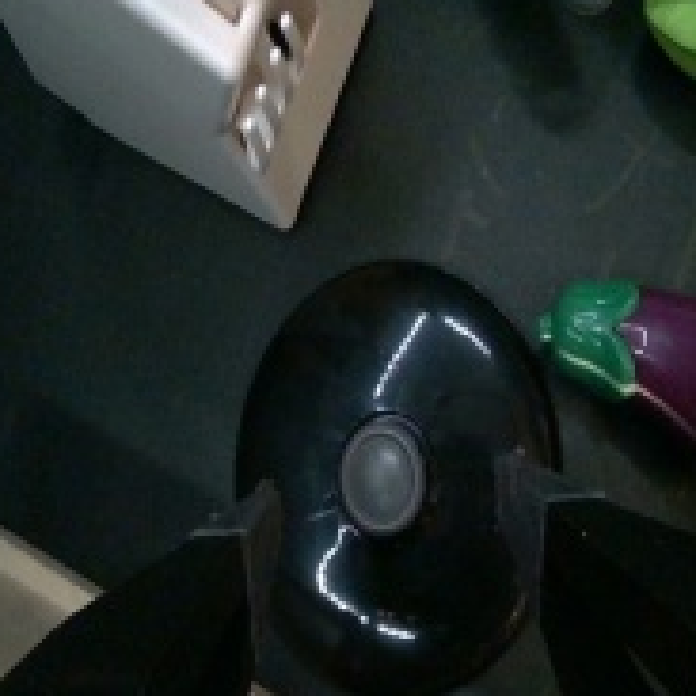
How far do you reckon the black pot lid at (386, 484) is from pixel (131, 553), in millimetres?
107 mm

How far away from the viewer does the black pot lid at (386, 484) sit, in millimetres?
177 mm

Say which is more distant from the camera: pixel (694, 237) or the white toaster at (176, 28).
pixel (694, 237)

Pixel (131, 553) is how far from the camera, in millimetres?
223 mm

Am I right that pixel (488, 583) is closer to the camera than pixel (157, 13), or not? Yes or no?
no

